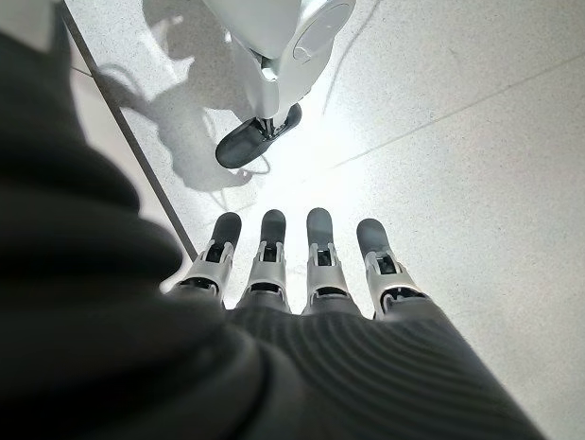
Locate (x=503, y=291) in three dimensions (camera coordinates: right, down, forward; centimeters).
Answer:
(43.2, 14.9, 61.3)

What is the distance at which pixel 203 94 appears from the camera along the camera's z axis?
1.643 ft

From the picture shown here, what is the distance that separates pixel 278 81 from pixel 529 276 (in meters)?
0.648

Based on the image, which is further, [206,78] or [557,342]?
[557,342]

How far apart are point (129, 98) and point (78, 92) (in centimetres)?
13.9

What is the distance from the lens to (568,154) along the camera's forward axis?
57.0cm

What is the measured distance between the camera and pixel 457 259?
597mm

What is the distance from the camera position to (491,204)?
57.9cm

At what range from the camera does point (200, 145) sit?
1.695 ft

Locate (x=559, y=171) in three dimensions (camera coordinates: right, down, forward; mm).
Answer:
(509, -92, 575)

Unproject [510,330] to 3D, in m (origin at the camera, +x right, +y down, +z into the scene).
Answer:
(0.462, 0.236, 0.630)

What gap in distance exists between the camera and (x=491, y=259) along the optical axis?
599mm

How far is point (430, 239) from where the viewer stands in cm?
58.6

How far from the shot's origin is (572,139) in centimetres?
56.6

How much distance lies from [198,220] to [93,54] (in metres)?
0.334

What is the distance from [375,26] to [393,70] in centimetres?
7.9

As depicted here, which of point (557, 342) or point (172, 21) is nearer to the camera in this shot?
point (172, 21)

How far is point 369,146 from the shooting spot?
0.546 metres

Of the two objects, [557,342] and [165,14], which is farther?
[557,342]

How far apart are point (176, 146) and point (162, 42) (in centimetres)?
17.4

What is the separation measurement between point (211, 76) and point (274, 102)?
9.76 inches
